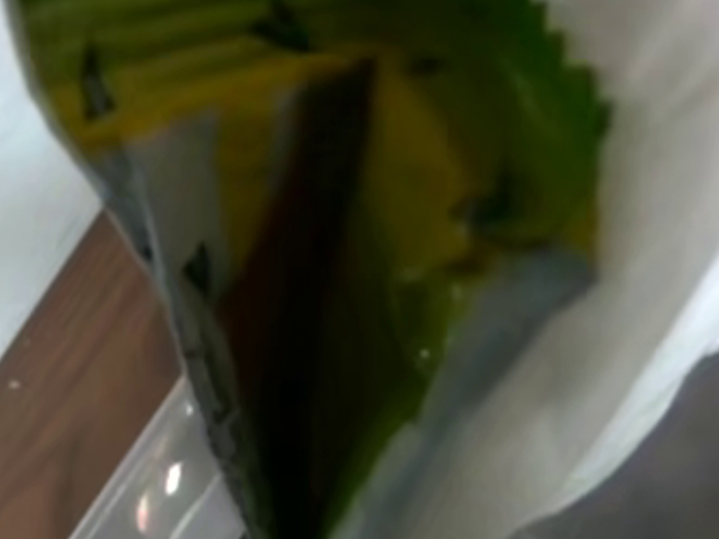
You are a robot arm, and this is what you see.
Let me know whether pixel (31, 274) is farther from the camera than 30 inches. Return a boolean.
false
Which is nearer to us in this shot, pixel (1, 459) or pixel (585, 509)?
pixel (585, 509)
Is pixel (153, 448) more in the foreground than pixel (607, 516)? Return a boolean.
false
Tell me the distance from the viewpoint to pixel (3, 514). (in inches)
about 11.6 inches
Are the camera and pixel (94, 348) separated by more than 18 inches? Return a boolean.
false
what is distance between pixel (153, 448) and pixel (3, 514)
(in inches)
about 3.3 inches
